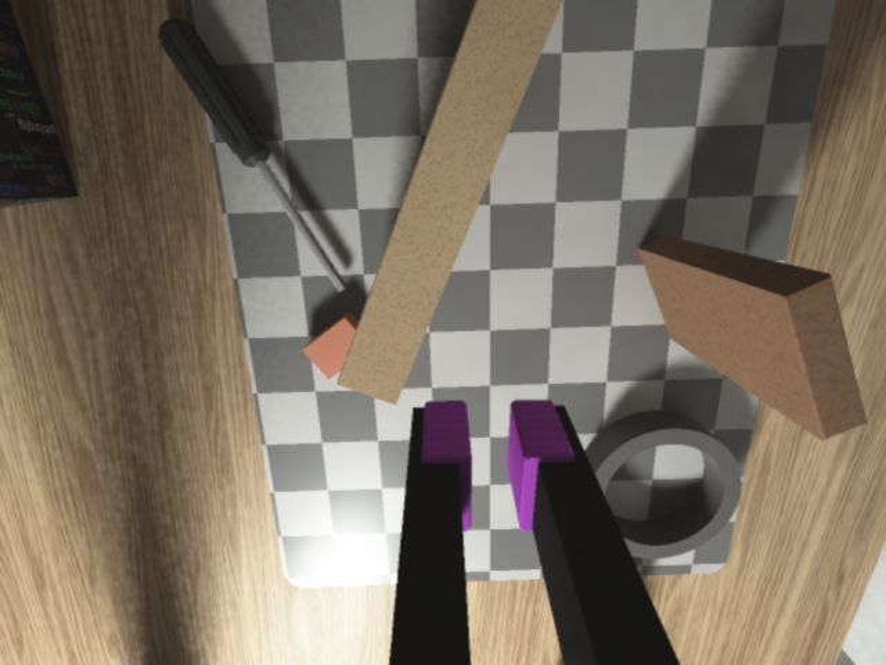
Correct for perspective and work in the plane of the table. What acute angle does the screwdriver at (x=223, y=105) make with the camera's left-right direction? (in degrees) 60
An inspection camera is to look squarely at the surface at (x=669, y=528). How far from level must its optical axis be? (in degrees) 0
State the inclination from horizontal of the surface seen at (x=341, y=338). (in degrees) 0
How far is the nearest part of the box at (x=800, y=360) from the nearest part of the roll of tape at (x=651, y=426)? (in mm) 49
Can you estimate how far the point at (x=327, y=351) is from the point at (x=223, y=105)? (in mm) 136
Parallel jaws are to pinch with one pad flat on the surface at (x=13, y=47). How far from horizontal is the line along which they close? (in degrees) 0
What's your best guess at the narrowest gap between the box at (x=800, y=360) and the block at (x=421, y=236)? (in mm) 105
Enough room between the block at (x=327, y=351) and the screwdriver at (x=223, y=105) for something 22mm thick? No
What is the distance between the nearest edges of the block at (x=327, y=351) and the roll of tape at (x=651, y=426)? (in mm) 157
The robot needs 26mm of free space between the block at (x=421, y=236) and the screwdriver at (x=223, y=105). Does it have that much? No
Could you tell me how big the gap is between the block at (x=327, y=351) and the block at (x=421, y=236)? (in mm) 13
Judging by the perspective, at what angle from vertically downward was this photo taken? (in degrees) 18
